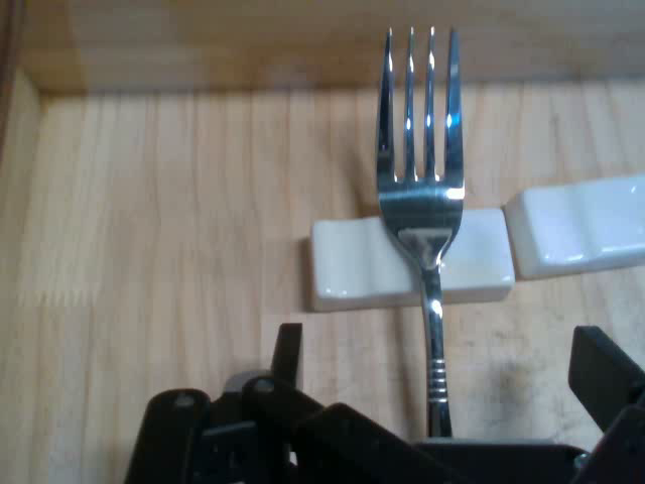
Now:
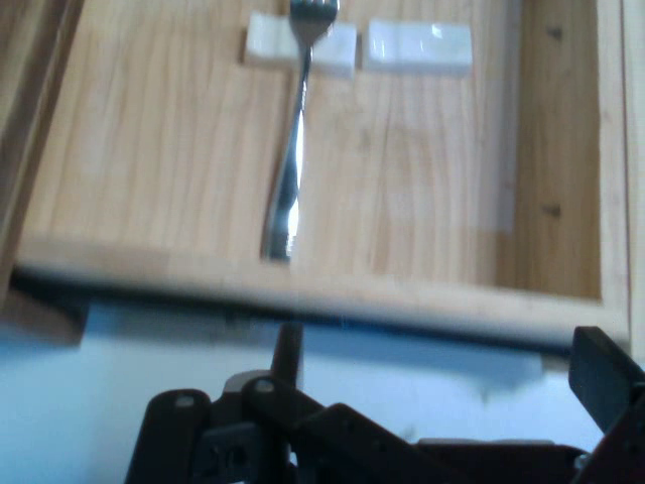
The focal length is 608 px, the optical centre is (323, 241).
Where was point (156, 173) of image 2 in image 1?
out of view
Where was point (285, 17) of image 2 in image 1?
[373, 217]
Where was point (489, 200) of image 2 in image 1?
out of view
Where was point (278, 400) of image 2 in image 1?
on the gripper
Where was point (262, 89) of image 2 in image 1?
[354, 350]
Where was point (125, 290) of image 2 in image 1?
out of view
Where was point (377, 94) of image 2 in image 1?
[561, 317]
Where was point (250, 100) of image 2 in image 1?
[337, 377]
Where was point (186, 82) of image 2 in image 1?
[219, 365]
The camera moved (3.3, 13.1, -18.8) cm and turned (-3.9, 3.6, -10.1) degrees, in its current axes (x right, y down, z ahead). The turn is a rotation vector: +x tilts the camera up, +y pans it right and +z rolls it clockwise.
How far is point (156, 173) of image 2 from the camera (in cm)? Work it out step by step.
Match in image 1: out of view, so can't triangulate
Depth by eye ≈ 39.7 cm
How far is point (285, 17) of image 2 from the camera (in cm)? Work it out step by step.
Match in image 1: (373, 217)
Lens distortion: small
Corrected for the turn = (373, 217) rotated by (3.9, -3.6, 10.1) degrees = (342, 182)
Disparity in y = 182 - 17 = 165 px
Pixels from centre = 182 - 241 = -59 px
Depth = (focal length · move down - pixels from centre · move ahead) / disparity = (608 · 13.1 - (-59) · (-18.8)) / 165 = (7964.8 - 1109.2) / 165 = 6855.6 / 165 = 41.5 cm
